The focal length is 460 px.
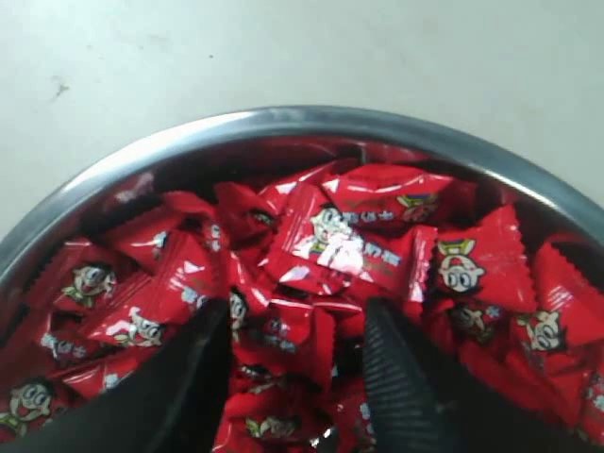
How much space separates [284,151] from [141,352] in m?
0.077

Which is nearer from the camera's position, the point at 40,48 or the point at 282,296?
the point at 282,296

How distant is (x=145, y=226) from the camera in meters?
0.148

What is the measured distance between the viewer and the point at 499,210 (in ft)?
0.413

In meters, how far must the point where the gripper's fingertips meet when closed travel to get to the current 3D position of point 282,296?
0.011

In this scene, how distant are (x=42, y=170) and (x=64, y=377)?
0.076 metres

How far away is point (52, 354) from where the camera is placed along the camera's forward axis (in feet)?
0.489

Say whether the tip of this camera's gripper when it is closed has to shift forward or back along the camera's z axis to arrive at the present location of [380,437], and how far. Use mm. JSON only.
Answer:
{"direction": "back", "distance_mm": 18}

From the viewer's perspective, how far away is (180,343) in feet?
0.295

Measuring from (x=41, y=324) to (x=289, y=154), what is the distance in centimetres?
9.6

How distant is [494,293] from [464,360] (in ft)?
0.094

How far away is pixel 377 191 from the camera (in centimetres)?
12.7

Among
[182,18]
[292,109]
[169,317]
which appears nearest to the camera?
[292,109]

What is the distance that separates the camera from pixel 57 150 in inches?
6.91

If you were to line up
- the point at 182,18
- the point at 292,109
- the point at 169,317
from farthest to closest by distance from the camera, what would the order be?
1. the point at 182,18
2. the point at 169,317
3. the point at 292,109

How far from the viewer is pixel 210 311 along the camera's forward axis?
104 millimetres

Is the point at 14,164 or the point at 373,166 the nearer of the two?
the point at 373,166

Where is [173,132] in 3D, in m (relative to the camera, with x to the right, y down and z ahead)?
(-0.036, -0.021, 0.132)

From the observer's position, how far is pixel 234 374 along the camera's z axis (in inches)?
5.77

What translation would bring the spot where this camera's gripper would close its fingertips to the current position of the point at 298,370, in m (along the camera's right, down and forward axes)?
(0.000, 0.015, 0.014)

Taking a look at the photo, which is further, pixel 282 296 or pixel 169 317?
pixel 169 317

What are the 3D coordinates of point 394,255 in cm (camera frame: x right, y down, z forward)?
(2.5, 1.3, 12.5)

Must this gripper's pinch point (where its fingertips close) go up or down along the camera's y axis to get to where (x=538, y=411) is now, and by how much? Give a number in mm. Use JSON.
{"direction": "down", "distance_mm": 27}

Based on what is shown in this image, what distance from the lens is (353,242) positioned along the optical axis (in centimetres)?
12.7

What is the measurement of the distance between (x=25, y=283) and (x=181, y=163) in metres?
0.061

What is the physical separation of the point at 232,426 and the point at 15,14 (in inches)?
6.66

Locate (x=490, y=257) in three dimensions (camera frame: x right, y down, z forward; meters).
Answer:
(0.050, 0.013, 0.124)
